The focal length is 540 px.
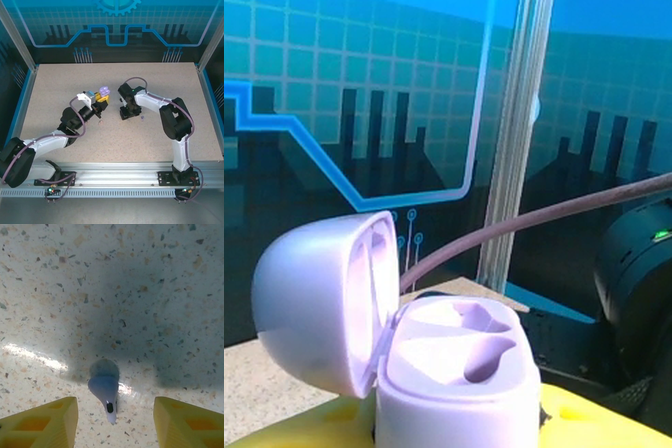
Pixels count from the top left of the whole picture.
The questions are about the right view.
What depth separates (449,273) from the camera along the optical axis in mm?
879

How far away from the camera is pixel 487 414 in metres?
0.062

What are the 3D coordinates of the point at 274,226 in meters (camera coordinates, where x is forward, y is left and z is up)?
(0.610, 0.199, -0.003)

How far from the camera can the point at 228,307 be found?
23.38 inches

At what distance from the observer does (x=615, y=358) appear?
0.675 feet

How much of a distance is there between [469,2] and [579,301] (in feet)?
1.566

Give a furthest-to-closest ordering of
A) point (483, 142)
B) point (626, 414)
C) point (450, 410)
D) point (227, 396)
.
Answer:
point (483, 142)
point (227, 396)
point (626, 414)
point (450, 410)

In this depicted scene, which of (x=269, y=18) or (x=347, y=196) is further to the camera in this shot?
(x=347, y=196)

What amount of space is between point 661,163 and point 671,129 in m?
0.047

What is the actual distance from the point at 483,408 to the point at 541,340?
0.148 m

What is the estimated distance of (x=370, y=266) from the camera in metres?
0.085

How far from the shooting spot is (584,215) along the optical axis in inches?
31.97

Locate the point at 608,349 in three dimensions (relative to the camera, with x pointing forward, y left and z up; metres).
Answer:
(0.211, -0.063, -0.050)

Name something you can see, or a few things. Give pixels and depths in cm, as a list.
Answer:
- open case (454, 406): 6.2 cm

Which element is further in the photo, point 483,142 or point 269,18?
point 483,142

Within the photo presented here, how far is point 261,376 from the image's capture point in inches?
22.02

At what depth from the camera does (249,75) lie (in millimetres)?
544

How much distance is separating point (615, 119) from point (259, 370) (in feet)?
1.866
